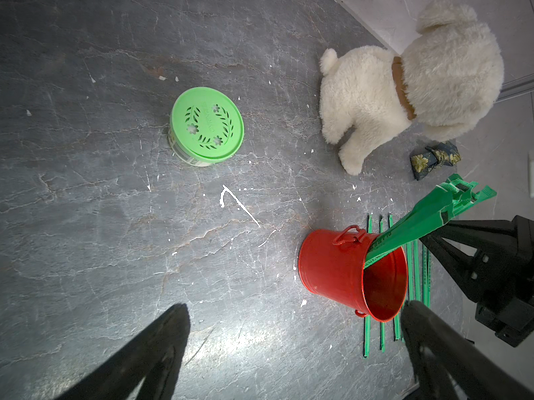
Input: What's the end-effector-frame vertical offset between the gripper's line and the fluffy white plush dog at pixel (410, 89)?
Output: 2.6 inches up
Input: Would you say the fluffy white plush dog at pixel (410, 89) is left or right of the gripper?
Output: right
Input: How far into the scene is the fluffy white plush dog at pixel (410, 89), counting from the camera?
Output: 11.5 inches
